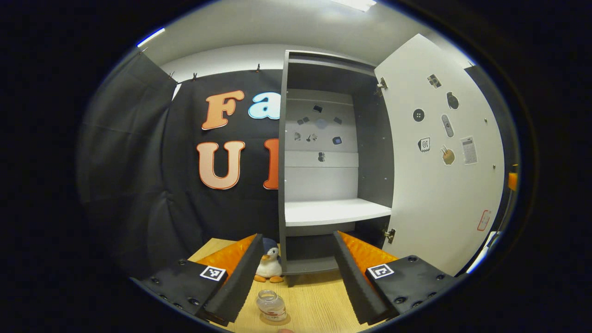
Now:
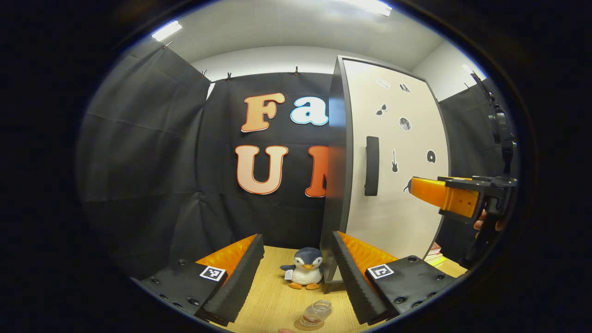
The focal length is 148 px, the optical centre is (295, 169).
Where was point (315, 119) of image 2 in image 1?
[271, 113]
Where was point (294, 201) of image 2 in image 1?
[253, 194]
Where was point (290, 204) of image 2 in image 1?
[249, 197]
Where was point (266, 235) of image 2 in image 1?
[231, 230]
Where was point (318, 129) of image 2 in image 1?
[274, 122]
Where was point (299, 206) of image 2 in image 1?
[258, 199]
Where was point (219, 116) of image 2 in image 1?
[183, 114]
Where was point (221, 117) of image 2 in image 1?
[184, 116]
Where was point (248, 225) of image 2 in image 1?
[213, 220]
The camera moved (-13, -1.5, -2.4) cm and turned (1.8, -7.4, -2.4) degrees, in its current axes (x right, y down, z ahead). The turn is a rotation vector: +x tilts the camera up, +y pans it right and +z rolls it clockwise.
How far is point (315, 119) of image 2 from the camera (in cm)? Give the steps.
Match in image 1: (271, 113)
Lens distortion: too large to triangulate
Estimated depth ≈ 84.5 cm
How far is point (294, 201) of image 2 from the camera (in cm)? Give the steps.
Match in image 1: (253, 194)
Lens distortion: too large to triangulate
Estimated depth ≈ 82.8 cm
